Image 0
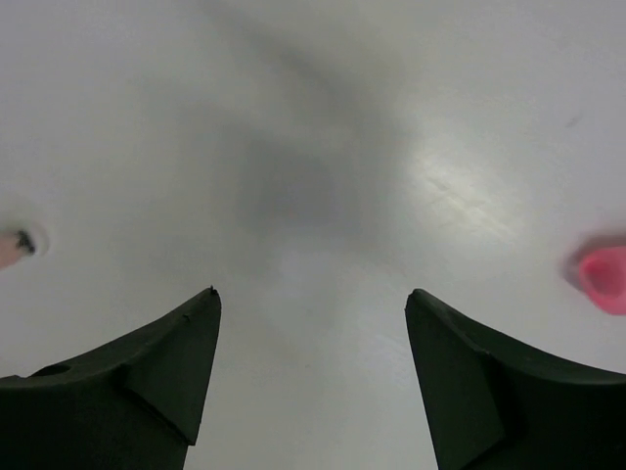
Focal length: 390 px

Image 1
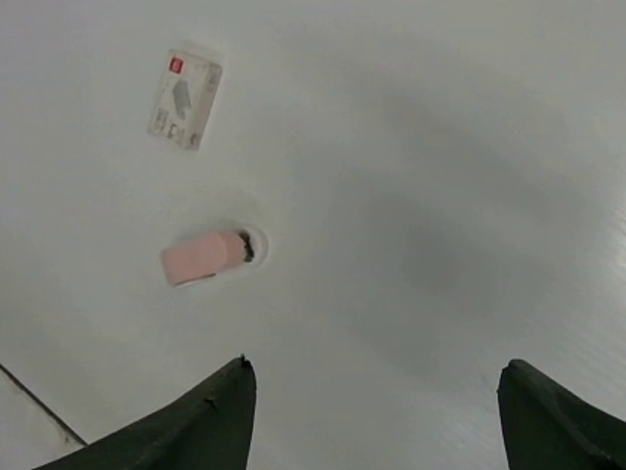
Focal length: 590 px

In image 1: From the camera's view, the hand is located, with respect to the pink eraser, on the right.
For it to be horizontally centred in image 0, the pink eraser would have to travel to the left.
